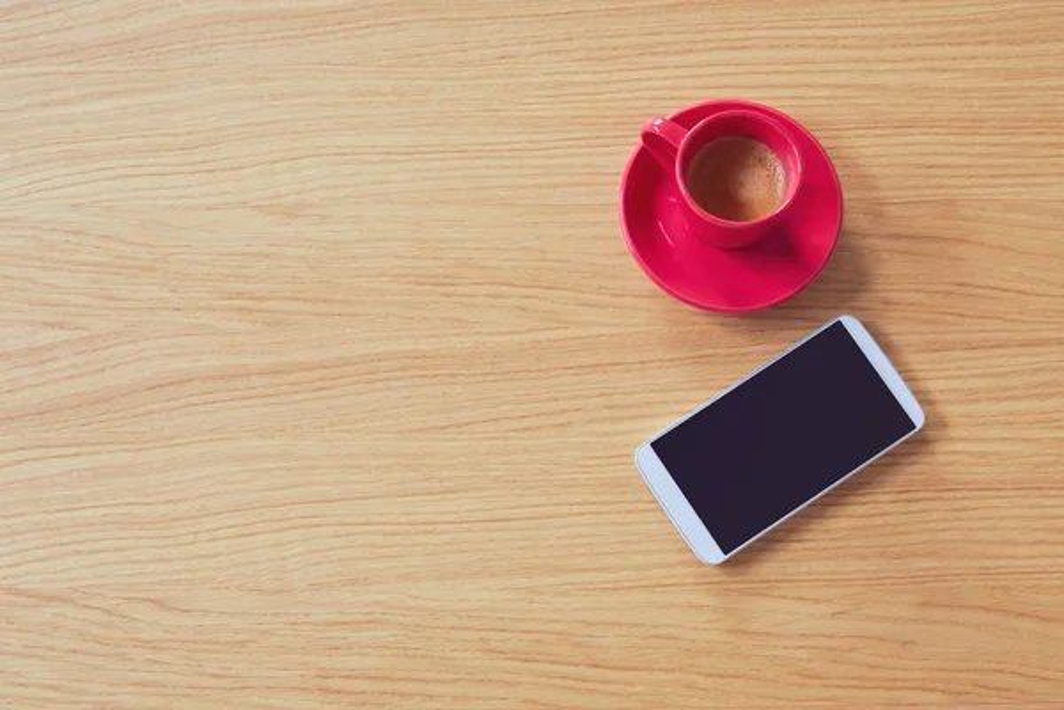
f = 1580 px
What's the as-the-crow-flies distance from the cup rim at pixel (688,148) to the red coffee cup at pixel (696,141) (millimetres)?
5 mm
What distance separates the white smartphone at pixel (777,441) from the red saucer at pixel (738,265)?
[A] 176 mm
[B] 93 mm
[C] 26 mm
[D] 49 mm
B
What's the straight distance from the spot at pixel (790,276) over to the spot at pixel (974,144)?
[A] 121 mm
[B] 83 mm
A
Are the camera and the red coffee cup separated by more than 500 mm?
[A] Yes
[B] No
A
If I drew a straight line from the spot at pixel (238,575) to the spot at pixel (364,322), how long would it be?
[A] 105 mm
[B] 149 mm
B
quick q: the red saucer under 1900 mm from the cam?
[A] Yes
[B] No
A
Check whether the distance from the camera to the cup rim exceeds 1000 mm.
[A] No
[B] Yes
A
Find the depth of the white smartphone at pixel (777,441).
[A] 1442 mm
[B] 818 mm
B
